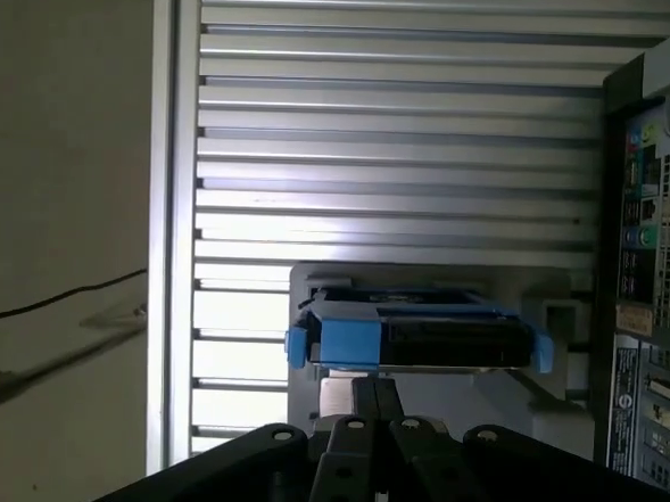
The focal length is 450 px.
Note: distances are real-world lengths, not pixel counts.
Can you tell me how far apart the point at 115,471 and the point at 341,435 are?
4.287 feet

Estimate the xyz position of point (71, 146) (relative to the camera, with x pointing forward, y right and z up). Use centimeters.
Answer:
(117.5, -68.6, 27.2)

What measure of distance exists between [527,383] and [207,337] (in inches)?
9.28

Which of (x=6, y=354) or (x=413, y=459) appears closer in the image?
(x=413, y=459)

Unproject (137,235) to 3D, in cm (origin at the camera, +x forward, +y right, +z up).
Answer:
(117.0, -51.3, 4.1)

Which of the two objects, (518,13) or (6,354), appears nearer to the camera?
(518,13)

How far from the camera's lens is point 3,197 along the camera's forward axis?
3.871 ft

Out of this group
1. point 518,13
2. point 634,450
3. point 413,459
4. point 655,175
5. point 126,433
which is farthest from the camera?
point 126,433

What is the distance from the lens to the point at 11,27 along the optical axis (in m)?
1.180

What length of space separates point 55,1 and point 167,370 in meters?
1.254

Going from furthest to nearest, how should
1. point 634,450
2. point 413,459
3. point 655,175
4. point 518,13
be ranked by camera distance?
point 518,13 → point 634,450 → point 655,175 → point 413,459

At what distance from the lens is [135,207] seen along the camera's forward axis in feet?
3.840

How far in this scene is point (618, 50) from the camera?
0.344 metres

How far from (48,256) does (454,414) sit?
1190 millimetres

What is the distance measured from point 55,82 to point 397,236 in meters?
1.210

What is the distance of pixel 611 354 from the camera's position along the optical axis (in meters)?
0.326

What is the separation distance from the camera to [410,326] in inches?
7.92

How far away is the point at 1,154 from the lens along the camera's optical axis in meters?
1.180

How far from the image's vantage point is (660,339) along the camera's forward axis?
0.285 metres

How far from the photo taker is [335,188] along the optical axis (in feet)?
1.157

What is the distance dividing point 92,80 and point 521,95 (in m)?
1.174

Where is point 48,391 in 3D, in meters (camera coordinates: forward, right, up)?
(1.163, -0.749, -0.366)

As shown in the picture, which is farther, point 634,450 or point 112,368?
point 112,368
